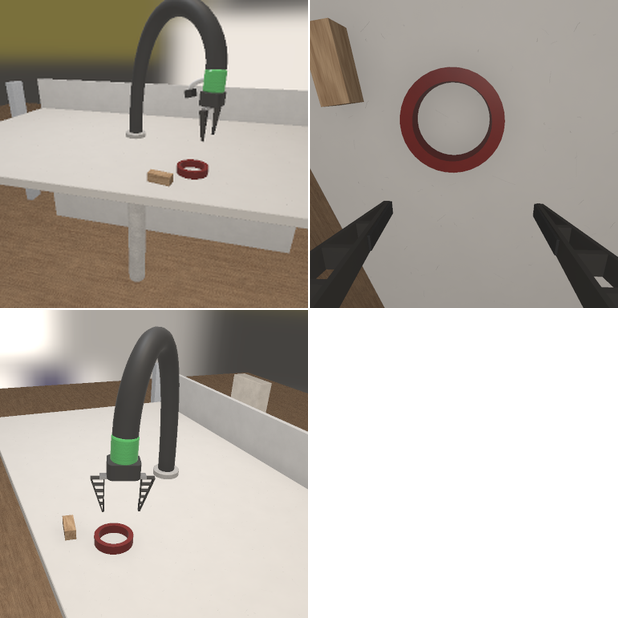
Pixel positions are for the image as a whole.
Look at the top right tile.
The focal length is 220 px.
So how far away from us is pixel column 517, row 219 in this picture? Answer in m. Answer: 0.257 m.
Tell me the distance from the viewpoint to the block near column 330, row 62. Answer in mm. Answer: 187 mm.
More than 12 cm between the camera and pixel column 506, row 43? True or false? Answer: True.
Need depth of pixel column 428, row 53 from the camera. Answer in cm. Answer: 21.1 cm.
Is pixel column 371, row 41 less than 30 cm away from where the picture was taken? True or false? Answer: True.
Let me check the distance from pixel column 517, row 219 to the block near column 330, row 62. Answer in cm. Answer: 25.0 cm.
